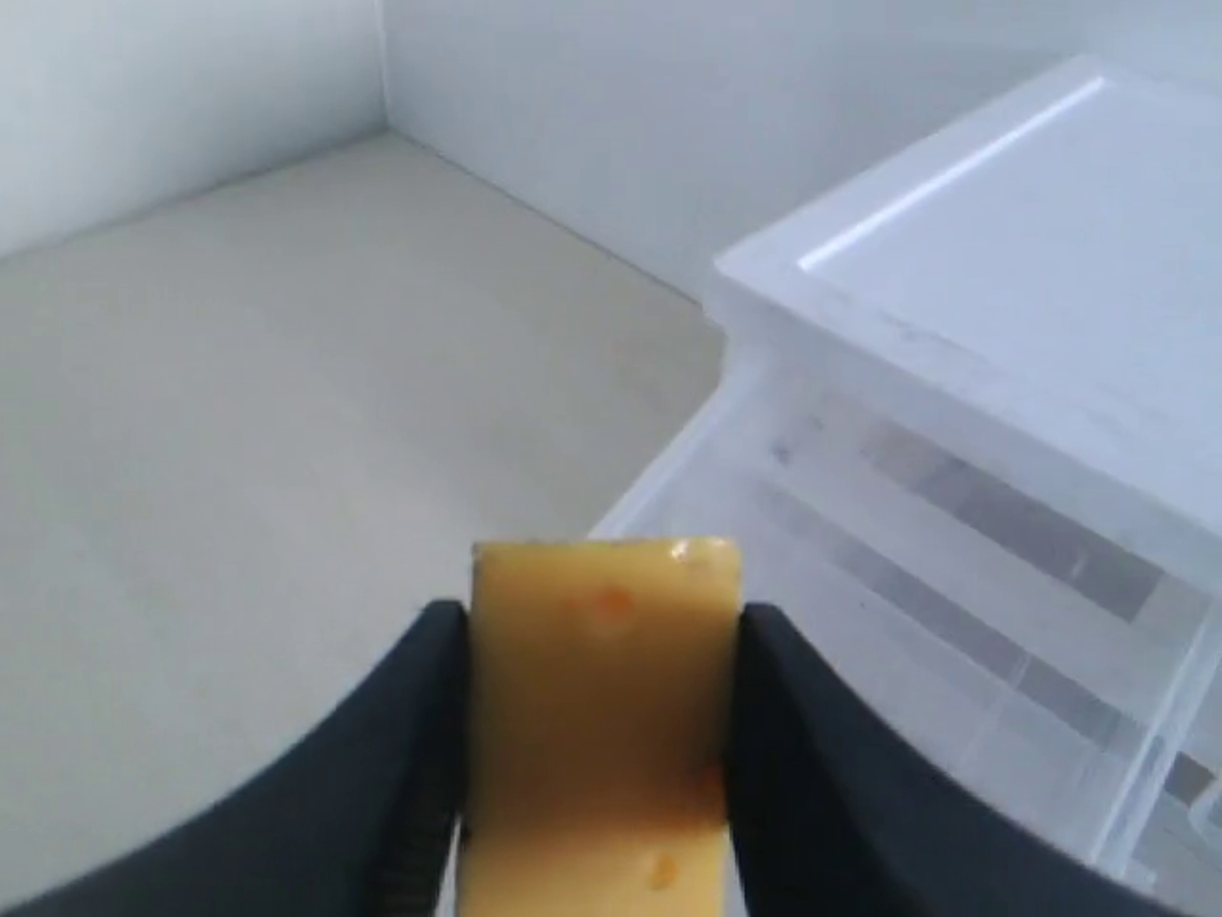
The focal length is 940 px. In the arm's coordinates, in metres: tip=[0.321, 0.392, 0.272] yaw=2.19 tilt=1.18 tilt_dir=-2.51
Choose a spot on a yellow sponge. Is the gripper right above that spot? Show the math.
Yellow sponge: at (600, 746)
Where the gripper would land: (604, 671)
Error right in the image: about -0.001 m
Error up in the image: about -0.012 m
Image right, in the arm's axes = (cos(yaw), sin(yaw)) = (cos(2.19), sin(2.19)) = (-0.580, 0.814)
Image up, in the arm's axes = (-sin(yaw), cos(yaw)) = (-0.814, -0.580)
Move = error right * image right + error up * image up = -0.001 * (-0.580, 0.814) + (-0.012) * (-0.814, -0.580) = (0.010, 0.006) m
New position = tip + move = (0.321, 0.392) + (0.010, 0.006) = (0.331, 0.398) m
Distance to move = sqrt(0.010^2 + 0.006^2) = 0.012 m
Lined up (within 0.02 m)? 0.012 < 0.02, so yes
